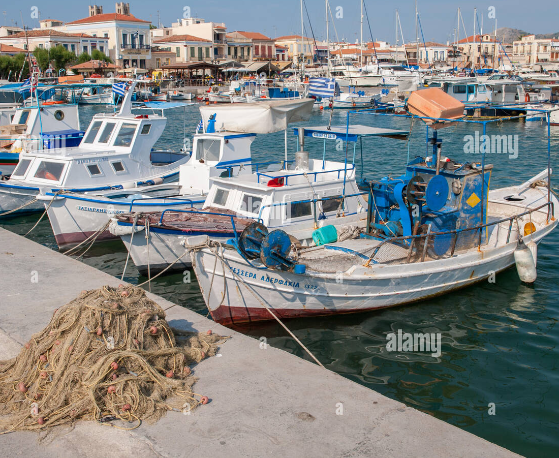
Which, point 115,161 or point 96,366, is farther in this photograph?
point 115,161

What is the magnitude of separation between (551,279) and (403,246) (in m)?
4.49

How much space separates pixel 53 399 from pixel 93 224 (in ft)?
34.2

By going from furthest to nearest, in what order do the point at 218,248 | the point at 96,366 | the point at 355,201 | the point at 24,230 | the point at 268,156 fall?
the point at 268,156
the point at 24,230
the point at 355,201
the point at 218,248
the point at 96,366

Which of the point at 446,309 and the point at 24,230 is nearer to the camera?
the point at 446,309

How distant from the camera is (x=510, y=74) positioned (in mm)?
65251

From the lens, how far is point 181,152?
2219 centimetres

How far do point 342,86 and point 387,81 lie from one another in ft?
21.3

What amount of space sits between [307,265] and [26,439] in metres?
6.12

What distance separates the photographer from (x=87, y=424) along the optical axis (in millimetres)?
5863

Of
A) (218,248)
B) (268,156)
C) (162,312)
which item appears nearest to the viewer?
(162,312)

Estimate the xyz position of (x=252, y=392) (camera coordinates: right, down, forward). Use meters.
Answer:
(-0.31, 1.90, 6.61)

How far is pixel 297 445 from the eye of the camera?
5.63 m

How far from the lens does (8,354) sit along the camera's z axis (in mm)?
7287

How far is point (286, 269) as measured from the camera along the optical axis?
9.70m

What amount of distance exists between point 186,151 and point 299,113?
7.24 m

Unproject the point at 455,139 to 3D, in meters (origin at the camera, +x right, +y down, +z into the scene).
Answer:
(11.24, -5.71, 36.80)

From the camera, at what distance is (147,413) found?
19.8 ft

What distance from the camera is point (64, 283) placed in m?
9.95

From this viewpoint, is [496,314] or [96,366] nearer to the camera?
[96,366]

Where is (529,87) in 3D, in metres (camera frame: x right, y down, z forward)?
(27.33, -15.49, 63.23)

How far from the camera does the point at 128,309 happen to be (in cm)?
686

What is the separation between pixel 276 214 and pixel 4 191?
10400 mm
